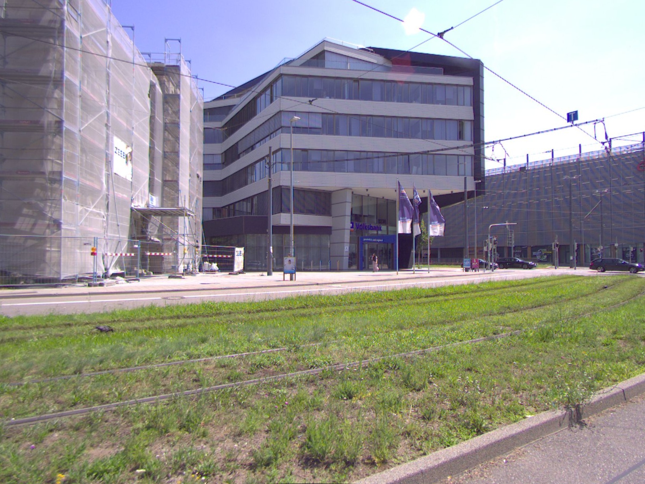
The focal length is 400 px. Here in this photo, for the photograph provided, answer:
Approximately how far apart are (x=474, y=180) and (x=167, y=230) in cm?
3173

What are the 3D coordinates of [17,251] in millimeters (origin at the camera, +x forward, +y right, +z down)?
(17034, -13322, 390)

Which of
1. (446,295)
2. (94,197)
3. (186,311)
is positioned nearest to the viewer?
(186,311)

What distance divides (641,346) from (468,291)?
9607mm

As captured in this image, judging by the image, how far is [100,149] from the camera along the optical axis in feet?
64.2

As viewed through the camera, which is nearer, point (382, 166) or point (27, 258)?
point (27, 258)

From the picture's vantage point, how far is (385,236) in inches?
1782

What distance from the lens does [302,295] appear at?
1256 centimetres

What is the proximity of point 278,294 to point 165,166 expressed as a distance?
20530 mm

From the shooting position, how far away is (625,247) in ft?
220

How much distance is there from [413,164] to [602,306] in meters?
34.6

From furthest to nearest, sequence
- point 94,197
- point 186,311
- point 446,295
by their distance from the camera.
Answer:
1. point 94,197
2. point 446,295
3. point 186,311

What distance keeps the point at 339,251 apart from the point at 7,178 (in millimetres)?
29421

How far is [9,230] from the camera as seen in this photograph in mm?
17100

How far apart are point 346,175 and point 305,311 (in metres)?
32.7

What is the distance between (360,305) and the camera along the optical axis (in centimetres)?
1092

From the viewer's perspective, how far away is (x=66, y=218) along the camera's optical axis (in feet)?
62.7

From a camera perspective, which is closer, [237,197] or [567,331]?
[567,331]

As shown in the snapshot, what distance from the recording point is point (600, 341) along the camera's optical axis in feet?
21.5

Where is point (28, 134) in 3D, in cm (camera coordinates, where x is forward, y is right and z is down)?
(1734, -1302, -459)

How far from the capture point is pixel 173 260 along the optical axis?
3291 cm

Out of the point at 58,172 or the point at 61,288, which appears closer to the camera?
the point at 61,288

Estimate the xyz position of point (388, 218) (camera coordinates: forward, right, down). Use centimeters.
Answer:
(5159, 852, -298)
